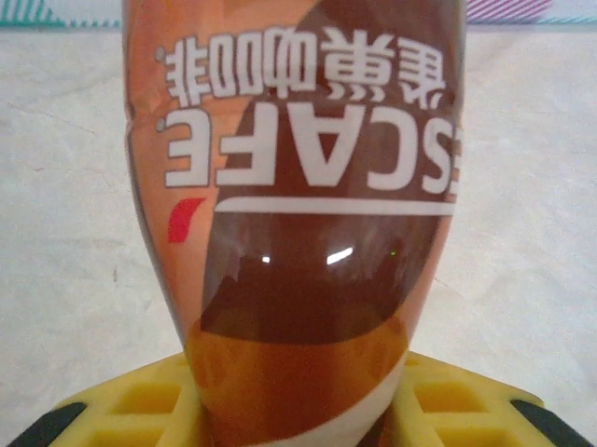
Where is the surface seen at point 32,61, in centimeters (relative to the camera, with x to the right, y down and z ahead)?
(-27.6, -17.2, 38.3)

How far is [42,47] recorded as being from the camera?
38.6cm

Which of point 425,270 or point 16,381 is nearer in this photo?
point 425,270

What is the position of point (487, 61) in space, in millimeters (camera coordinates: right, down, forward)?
(196, -165, 367)

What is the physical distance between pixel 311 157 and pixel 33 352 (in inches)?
14.87

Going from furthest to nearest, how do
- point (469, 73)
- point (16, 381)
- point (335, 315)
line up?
point (469, 73)
point (16, 381)
point (335, 315)

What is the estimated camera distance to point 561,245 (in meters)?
0.33

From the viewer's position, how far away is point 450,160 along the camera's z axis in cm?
6.1

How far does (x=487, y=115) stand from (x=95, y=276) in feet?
1.32

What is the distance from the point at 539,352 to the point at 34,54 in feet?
1.87

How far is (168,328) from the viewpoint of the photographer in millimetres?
323

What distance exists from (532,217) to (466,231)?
6.2 cm

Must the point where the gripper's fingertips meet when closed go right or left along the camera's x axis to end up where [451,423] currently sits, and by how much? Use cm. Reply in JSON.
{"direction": "right", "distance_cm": 2.4}

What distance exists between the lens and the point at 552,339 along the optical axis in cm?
31.2

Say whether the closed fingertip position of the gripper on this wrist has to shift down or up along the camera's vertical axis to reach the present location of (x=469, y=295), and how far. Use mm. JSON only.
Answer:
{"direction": "down", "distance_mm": 27}

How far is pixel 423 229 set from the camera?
0.189 feet

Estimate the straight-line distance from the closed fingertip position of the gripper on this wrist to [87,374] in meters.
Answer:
0.30

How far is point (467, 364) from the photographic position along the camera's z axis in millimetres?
310

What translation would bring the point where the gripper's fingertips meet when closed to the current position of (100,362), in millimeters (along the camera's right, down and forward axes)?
(-170, 86, 226)

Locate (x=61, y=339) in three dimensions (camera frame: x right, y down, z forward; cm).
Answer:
(-20.7, 10.3, 32.4)

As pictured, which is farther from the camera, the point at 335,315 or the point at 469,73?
the point at 469,73

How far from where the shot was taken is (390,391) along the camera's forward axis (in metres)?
0.07

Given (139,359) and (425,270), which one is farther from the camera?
(139,359)

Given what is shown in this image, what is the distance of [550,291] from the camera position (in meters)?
0.32

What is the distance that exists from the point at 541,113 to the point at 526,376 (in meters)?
0.25

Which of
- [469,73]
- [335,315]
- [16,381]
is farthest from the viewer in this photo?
[469,73]

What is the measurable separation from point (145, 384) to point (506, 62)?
0.43 metres
